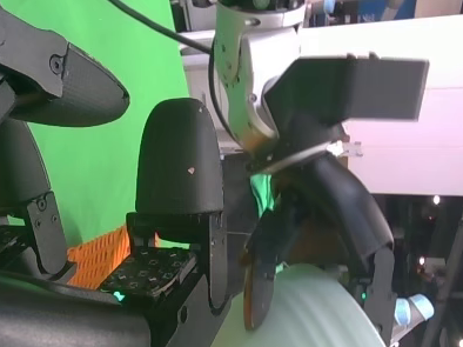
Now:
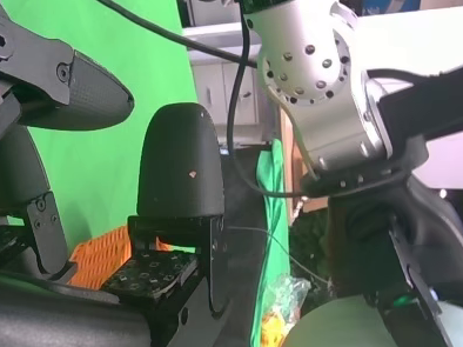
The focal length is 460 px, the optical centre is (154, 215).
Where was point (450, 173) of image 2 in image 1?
[446, 181]
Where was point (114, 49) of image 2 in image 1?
[108, 55]
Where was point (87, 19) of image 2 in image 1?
[81, 24]
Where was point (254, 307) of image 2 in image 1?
hidden
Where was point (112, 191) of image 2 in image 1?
[104, 195]
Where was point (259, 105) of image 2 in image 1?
hidden
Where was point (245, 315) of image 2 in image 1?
hidden
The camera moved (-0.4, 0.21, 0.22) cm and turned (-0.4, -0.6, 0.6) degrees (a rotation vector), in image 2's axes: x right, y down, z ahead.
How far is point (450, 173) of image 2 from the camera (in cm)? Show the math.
In image 1: (446, 181)
Lens distortion: small
Corrected for the turn = (446, 181) rotated by (0.4, 0.6, -0.6) degrees = (453, 174)
Shift in x = 453 - 450 = 3 px, too small to triangulate
Depth ~ 245.8 cm
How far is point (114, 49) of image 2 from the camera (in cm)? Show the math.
In image 1: (108, 55)
Lens distortion: small
Corrected for the turn = (108, 55) rotated by (0.4, 0.6, -0.6) degrees = (111, 52)
Shift in x = 111 - 114 = -3 px, too small to triangulate
Depth ~ 57.3 cm
